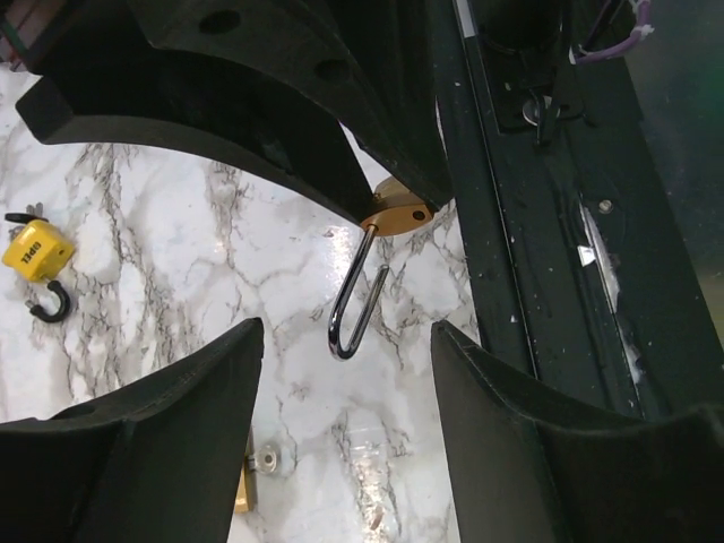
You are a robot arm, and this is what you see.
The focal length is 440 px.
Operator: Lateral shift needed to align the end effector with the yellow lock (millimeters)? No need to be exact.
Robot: Left by 281 millimetres.
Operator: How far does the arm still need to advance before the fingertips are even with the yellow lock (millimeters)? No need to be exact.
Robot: 184 millimetres.
